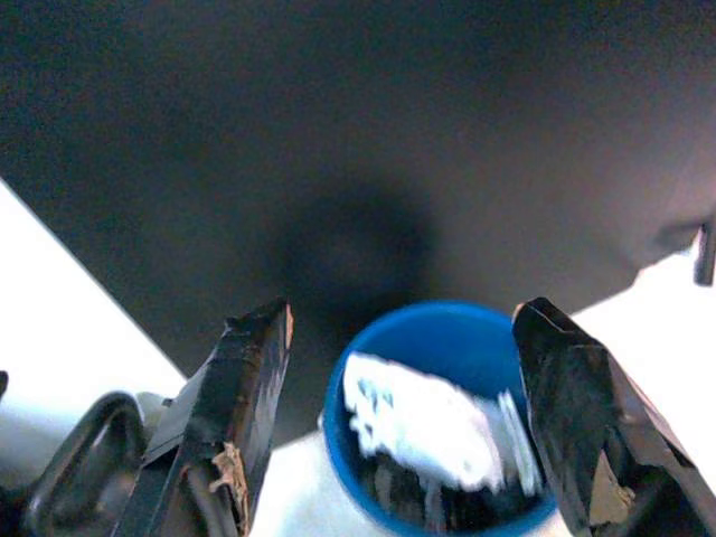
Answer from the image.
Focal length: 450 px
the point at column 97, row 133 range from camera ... 31 cm.
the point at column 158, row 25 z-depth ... 28 cm.
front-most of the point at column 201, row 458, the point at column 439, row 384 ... The point at column 201, row 458.
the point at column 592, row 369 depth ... 8 cm.
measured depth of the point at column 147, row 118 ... 32 cm.
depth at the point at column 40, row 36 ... 27 cm.
